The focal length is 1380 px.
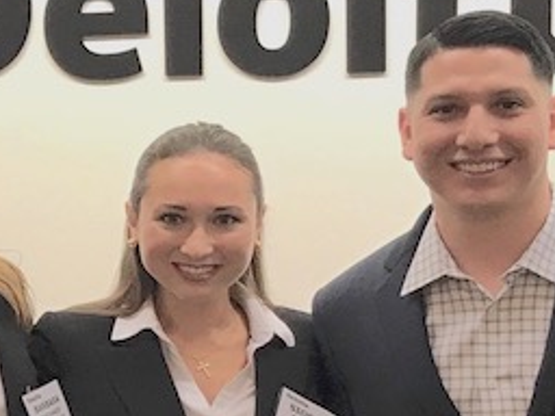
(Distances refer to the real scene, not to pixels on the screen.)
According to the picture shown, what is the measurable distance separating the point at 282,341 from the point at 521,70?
2.14ft

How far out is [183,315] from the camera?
2.60 metres

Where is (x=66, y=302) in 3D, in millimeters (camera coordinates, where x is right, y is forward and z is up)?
(-670, 4322, -299)

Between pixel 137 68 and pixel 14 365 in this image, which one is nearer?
pixel 14 365

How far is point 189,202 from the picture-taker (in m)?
2.47

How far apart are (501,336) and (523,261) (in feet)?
0.46

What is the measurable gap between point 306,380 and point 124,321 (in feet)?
1.16

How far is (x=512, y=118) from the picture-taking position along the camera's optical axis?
2.48m

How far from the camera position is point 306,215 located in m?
4.32

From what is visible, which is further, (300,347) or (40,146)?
(40,146)

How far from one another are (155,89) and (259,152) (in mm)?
373

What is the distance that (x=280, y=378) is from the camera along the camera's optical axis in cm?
254

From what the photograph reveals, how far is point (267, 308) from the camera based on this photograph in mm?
2678

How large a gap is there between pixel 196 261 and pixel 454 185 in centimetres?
47

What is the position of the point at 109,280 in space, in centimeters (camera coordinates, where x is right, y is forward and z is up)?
(-53, 433, -23)

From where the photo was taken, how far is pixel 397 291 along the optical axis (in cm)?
257

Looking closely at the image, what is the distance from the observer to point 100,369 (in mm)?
2512

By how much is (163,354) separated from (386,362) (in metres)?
0.40

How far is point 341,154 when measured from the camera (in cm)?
428

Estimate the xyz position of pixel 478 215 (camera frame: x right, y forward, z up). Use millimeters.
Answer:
(349, 2510, -14)
